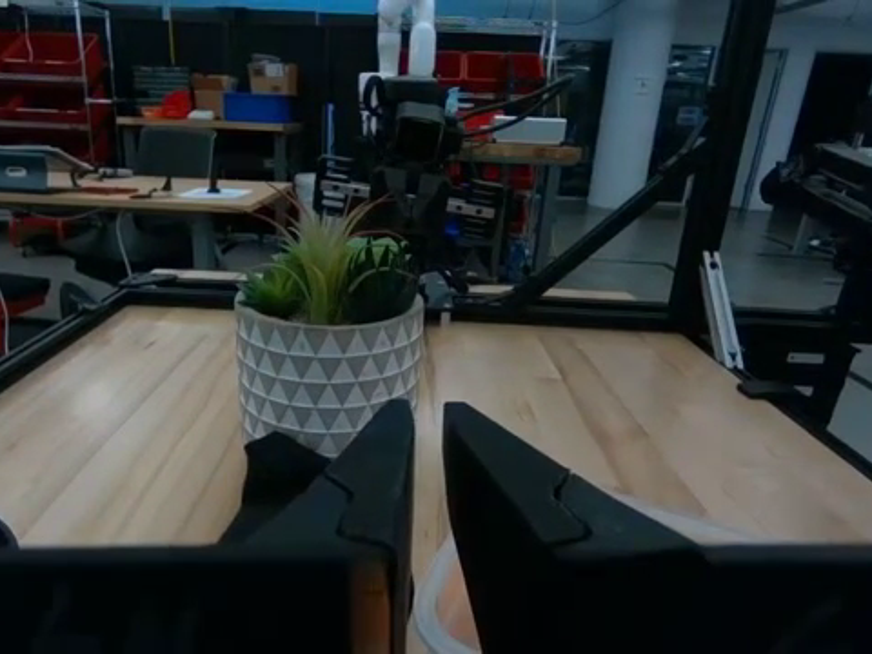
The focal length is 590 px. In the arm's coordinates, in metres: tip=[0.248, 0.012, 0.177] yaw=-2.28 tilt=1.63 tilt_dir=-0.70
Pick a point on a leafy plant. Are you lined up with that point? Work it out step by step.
Leafy plant: pixel (338, 280)
Where the gripper would land if it went straight down: below the picture
Offset right in the picture ≈ -0.035 m
Offset up in the picture ≈ 0.269 m
Picture right, in the arm's axes = (cos(yaw), sin(yaw)) = (cos(-2.28), sin(-2.28)) = (-0.651, -0.759)
Picture up, in the arm's axes = (-sin(yaw), cos(yaw)) = (0.759, -0.651)
Move = offset right · picture right + offset up · picture up = -0.035 · (-0.651, -0.759) + 0.269 · (0.759, -0.651) = (0.227, -0.149) m
New position = tip + move = (0.248, 0.012) + (0.227, -0.149) = (0.475, -0.137) m
Length of the move = √(0.227² + (-0.149)²) = 0.272 m
Lined up (within 0.02 m)? 0.272 ≥ 0.02, so no
